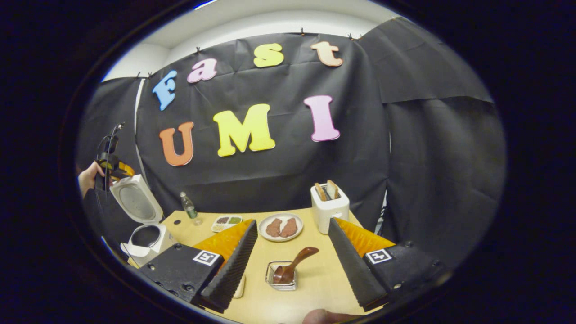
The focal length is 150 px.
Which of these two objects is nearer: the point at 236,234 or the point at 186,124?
the point at 236,234

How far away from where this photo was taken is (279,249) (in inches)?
18.29

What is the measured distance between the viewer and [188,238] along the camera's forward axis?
0.50 meters

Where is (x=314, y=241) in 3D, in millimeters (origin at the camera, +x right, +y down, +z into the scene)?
(94, 333, 479)

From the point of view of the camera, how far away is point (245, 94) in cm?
74.1

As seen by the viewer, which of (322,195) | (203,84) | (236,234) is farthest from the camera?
(203,84)

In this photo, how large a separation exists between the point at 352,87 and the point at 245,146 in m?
0.79

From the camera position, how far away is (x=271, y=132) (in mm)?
794

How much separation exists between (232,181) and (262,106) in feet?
1.76

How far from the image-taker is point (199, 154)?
77.9 cm

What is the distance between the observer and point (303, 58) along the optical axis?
2.268ft

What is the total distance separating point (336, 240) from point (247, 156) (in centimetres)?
76.6

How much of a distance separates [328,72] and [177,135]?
42.98 inches

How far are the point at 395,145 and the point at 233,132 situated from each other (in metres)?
0.99

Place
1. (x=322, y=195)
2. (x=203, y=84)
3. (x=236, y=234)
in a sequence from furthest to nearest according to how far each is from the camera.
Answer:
(x=203, y=84), (x=322, y=195), (x=236, y=234)

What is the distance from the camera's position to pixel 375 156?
806mm

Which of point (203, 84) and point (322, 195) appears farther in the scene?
point (203, 84)

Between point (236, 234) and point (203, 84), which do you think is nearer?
point (236, 234)

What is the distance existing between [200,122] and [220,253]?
3.028 feet

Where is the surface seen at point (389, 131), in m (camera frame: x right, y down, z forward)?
(0.648, -0.253, 0.757)

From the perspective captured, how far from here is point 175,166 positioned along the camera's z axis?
750 millimetres

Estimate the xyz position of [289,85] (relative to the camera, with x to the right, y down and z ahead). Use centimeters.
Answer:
(-0.7, -54.6, 74.0)

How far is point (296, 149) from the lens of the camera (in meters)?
0.81
